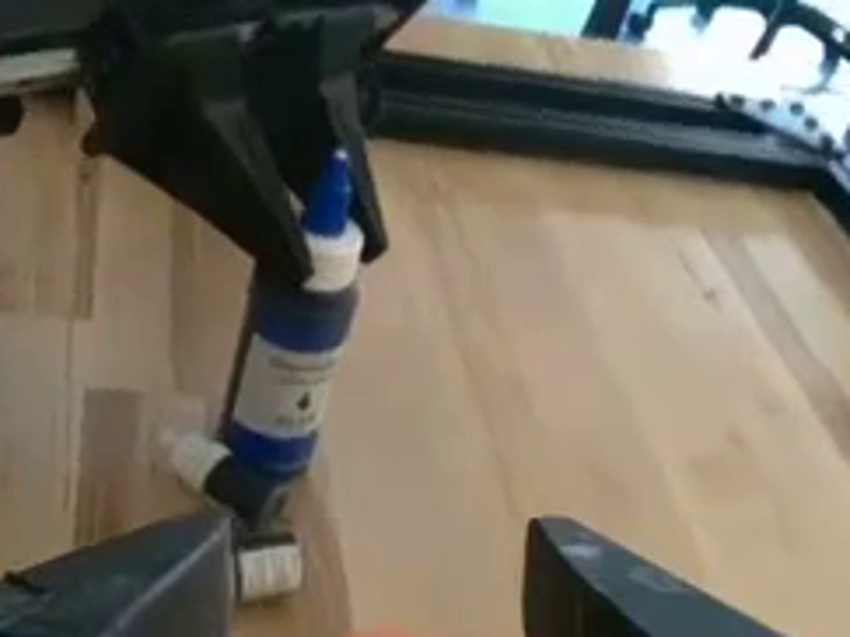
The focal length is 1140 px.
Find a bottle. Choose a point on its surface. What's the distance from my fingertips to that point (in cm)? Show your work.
Where the fingertips would meet: at (397, 560), depth ~ 10.9 cm
Bottle: at (299, 313), depth ~ 34.1 cm
Forward = object depth - fingertip depth = 34.1 - 10.9 = 23.2 cm
Right of the fingertips ~ -0.7 cm
Down from the fingertips ~ -3.5 cm
Distance = sqrt(forward**2 + right**2 + down**2) = sqrt(23.2**2 + (-0.7)**2 + (-3.5)**2) = 23.5 cm
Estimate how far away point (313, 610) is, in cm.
34.9
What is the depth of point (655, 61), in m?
0.71
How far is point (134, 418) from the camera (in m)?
0.40
